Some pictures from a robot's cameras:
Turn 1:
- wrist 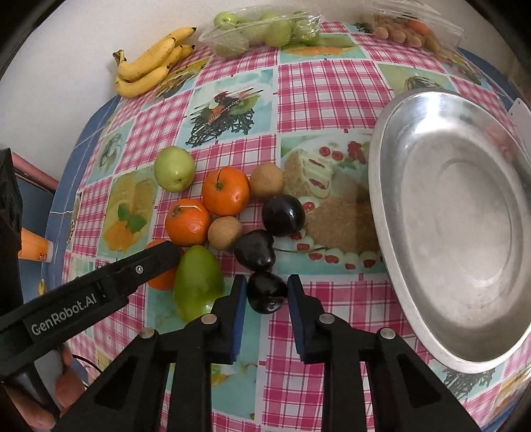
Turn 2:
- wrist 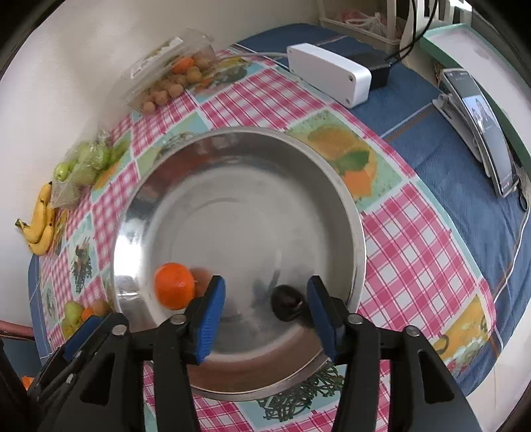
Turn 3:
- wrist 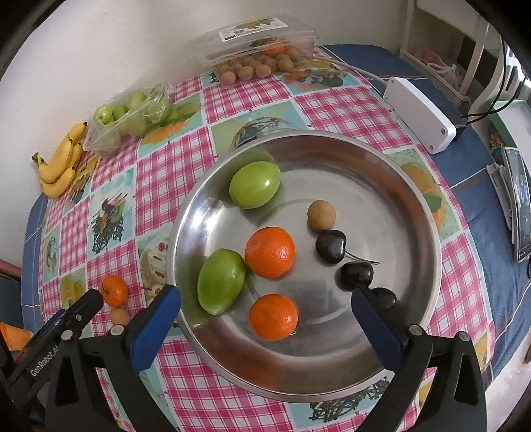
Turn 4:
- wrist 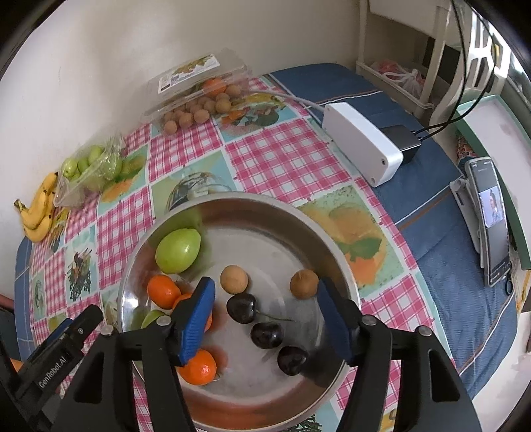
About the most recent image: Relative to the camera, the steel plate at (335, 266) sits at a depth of 15.8 cm.
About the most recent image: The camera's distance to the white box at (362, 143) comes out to 19.6 cm.
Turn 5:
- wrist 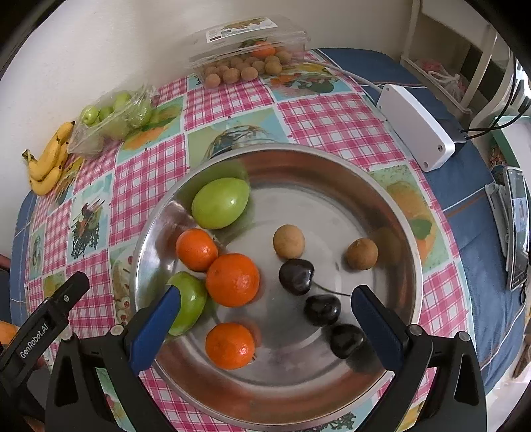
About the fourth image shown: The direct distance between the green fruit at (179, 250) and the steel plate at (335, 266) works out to 14.4 cm.
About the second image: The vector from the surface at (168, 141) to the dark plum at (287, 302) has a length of 25.1 cm.
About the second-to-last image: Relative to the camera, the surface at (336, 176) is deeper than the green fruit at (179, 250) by 4.2 cm.
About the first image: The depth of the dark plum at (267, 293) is 11.5 cm.
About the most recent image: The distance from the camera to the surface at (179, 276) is 14.6 cm.
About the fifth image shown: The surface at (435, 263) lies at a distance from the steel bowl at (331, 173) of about 13.9 cm.
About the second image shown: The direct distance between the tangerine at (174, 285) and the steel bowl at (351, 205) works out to 14.7 cm.
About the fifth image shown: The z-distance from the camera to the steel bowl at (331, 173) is 16.4 cm.
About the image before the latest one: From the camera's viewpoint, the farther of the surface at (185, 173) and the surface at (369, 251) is the surface at (185, 173).
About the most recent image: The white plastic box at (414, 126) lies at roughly 16.5 cm from the camera.
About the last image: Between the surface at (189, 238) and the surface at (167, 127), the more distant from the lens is the surface at (167, 127).
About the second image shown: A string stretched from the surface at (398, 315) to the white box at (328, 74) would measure 25.1 cm.
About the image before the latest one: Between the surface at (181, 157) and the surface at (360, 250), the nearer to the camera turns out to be the surface at (360, 250).
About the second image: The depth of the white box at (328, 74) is 17.4 cm.
